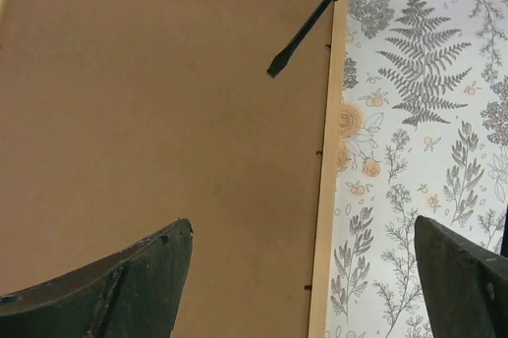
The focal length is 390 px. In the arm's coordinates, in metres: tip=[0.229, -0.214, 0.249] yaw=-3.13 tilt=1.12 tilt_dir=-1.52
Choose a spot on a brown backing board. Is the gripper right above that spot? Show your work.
Brown backing board: at (120, 80)
Where the gripper would land: (325, 258)
Offset right in the picture: about -0.220 m
Offset up in the picture: about 0.193 m
Picture right, in the arm's axes = (cos(yaw), sin(yaw)) = (cos(-3.13), sin(-3.13)) = (-1.000, -0.012)
Picture up, in the arm's axes = (-sin(yaw), cos(yaw)) = (0.012, -1.000)
Move = offset right * picture right + offset up * picture up = -0.220 * (-1.000, -0.012) + 0.193 * (0.012, -1.000) = (0.222, -0.190) m
Goal = tip + move = (0.229, -0.214) + (0.222, -0.190) = (0.451, -0.404) m
Length of the move = sqrt(0.222^2 + (-0.190)^2) = 0.292 m
Lined up (within 0.02 m)? 0.292 >= 0.02, so no
